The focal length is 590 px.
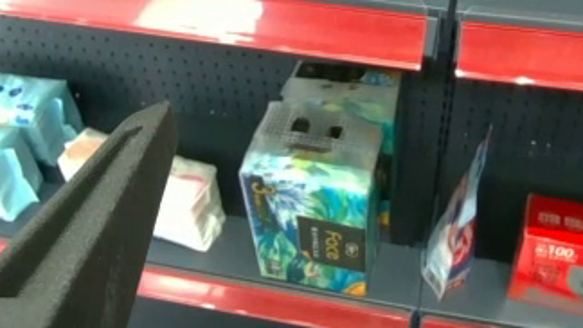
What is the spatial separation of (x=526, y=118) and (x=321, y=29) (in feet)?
1.40

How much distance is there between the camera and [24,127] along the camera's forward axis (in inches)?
33.09

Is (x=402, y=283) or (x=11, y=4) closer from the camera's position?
(x=11, y=4)

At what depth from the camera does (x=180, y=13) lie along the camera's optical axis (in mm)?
457

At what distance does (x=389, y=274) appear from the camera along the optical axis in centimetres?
72.2

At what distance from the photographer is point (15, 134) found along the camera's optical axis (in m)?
0.82

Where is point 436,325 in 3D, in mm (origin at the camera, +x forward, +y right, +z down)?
(679, 171, 189)

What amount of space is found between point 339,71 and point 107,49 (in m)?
0.37

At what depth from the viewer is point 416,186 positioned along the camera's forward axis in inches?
32.24

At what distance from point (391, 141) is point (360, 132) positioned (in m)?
0.04

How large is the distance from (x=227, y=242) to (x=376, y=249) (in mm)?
189

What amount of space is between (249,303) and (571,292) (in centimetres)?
38.1

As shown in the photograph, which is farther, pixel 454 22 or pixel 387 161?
pixel 387 161

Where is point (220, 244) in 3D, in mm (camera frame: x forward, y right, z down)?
(762, -86, 101)

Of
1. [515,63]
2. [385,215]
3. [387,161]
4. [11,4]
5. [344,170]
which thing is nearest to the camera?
[515,63]

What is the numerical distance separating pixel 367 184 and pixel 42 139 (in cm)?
50.1

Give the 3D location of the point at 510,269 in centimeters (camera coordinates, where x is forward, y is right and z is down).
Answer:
(71.1, 27.4, 13.2)

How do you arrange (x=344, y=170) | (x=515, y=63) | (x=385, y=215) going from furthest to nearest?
1. (x=385, y=215)
2. (x=344, y=170)
3. (x=515, y=63)

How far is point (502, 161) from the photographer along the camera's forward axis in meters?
0.80

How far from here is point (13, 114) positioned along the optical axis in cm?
84.0

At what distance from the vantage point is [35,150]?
0.86 m

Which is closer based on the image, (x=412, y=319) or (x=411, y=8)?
(x=411, y=8)

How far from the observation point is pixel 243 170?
60.2 cm
